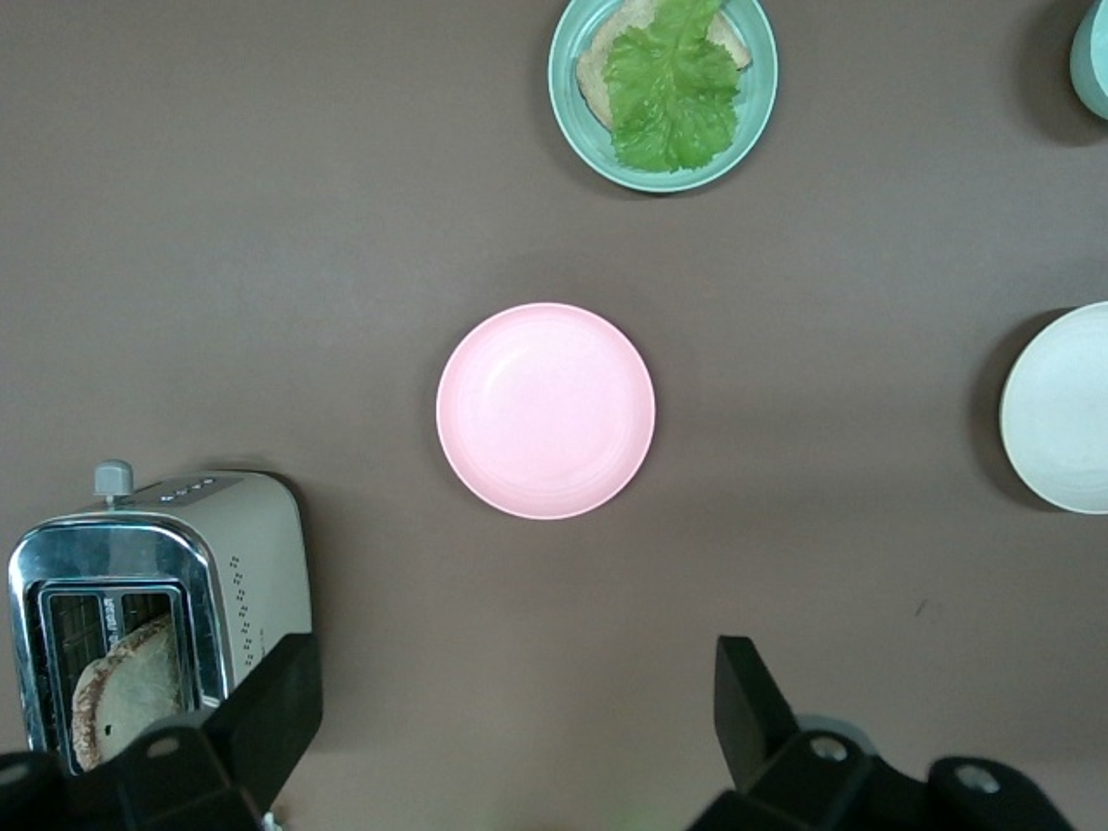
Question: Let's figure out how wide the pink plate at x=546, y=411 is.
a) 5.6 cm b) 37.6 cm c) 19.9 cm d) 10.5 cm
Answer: c) 19.9 cm

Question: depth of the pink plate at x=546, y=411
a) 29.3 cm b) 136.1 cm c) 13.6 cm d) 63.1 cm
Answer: d) 63.1 cm

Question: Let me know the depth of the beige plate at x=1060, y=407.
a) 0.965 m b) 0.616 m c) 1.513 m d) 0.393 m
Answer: b) 0.616 m

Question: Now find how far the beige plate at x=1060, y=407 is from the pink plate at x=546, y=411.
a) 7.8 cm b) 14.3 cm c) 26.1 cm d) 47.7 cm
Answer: d) 47.7 cm

